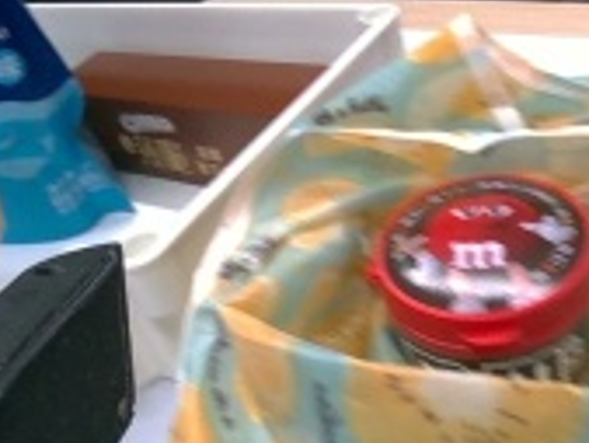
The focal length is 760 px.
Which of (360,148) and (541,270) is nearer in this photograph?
(541,270)

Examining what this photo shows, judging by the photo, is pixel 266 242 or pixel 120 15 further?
pixel 120 15

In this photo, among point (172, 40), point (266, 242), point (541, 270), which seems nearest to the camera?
point (541, 270)

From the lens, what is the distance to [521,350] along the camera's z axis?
7.85 inches

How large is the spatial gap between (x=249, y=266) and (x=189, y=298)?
41mm

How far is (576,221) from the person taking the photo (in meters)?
0.213

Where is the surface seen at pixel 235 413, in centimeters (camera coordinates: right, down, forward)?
(-1.8, 5.8, 23.1)

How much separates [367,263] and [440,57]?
0.074 meters

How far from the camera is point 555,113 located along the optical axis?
0.251m

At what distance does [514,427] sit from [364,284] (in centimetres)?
9.3

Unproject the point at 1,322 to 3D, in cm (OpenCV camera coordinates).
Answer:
(-3.0, 1.0, 7.9)

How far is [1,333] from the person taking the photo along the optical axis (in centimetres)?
7.6

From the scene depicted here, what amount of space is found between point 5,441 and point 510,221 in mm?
176

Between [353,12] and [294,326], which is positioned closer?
[294,326]

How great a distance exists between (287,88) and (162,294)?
0.149 meters

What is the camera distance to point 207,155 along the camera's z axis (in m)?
0.404

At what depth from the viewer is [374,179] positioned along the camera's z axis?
0.250 meters

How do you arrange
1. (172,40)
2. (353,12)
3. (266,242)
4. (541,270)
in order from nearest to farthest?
1. (541,270)
2. (266,242)
3. (353,12)
4. (172,40)

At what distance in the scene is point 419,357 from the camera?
218 mm

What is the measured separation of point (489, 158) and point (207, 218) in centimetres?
9.8

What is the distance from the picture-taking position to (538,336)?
198mm

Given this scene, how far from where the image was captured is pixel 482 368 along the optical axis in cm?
20.4

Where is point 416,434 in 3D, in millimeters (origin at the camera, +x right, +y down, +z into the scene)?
(26, 45, 159)
